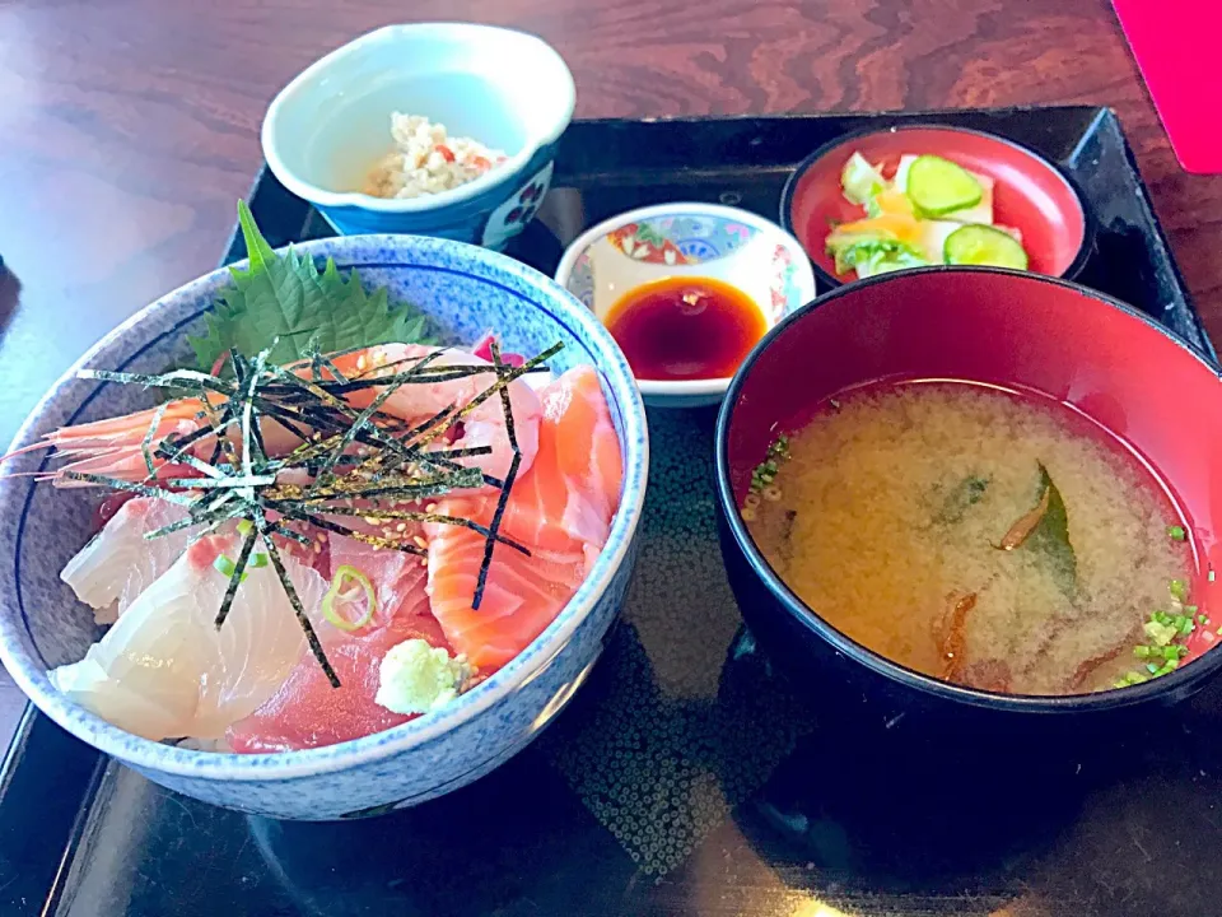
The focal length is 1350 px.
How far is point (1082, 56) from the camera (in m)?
0.491
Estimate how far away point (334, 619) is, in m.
0.287
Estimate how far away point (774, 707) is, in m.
0.322
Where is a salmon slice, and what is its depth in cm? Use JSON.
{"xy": [535, 522], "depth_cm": 29.7}
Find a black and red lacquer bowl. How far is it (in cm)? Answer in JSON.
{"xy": [974, 150], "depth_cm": 44.1}
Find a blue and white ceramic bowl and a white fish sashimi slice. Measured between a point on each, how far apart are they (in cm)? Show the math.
Blue and white ceramic bowl: at (435, 89), depth ≈ 44.0 cm
White fish sashimi slice: at (190, 648), depth ≈ 28.6 cm
Gap in the image plane ≈ 16.4 cm
Depth gap = 44.0 − 28.6 = 15.4 cm
Total distance = √(gap in the image plane² + depth gap²) = √(16.4² + 15.4²) = 22.5 cm
